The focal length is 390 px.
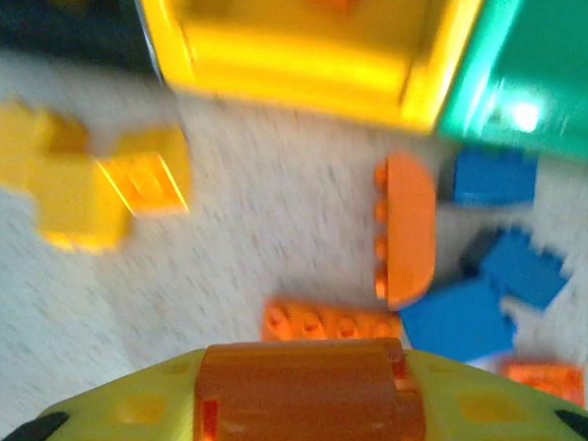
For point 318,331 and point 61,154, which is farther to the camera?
point 61,154

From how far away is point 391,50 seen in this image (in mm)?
145

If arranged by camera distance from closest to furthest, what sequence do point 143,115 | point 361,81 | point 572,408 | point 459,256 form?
point 572,408 → point 361,81 → point 459,256 → point 143,115

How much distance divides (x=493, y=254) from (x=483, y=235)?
0.073ft

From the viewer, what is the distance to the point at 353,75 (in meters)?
0.154

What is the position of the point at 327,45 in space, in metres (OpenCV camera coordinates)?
(0.013, -0.067, 0.149)

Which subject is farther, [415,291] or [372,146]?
[372,146]

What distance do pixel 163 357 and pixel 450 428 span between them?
0.180 m

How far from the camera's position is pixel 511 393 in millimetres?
68

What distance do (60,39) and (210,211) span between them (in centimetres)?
10.3

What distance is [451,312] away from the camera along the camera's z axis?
0.508ft

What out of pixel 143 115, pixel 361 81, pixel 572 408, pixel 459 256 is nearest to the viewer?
pixel 572 408

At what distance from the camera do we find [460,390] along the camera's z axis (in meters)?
0.068

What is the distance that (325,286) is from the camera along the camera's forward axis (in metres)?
0.194

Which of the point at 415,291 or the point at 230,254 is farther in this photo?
the point at 230,254

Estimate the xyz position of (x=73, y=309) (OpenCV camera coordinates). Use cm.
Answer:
(-12.3, 5.0, 21.6)

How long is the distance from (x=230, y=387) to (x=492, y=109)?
0.443 ft

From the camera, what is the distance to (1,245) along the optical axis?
22.3 centimetres

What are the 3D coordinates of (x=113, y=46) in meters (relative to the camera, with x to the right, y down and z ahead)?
(-0.080, -0.077, 0.173)

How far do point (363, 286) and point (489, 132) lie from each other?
90 millimetres

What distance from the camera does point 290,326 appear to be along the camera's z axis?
0.177 m

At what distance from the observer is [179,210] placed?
0.207 metres
